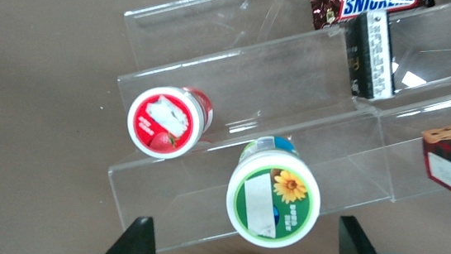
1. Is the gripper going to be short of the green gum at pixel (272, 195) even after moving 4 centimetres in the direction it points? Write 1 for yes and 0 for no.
0
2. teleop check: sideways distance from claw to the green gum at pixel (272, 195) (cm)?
Right 1.2 centimetres.
